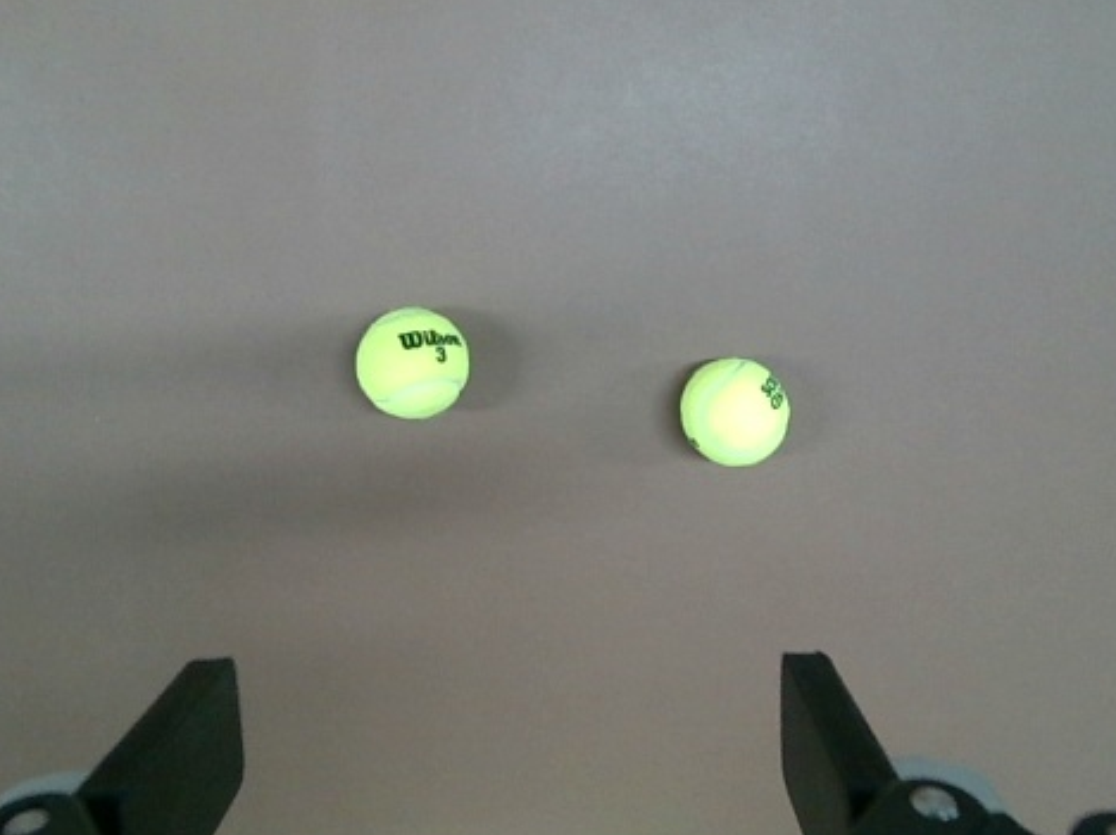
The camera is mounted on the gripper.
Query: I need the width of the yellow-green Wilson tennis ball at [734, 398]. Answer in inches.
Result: About 2.5in.
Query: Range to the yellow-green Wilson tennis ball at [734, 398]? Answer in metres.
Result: About 0.556m.
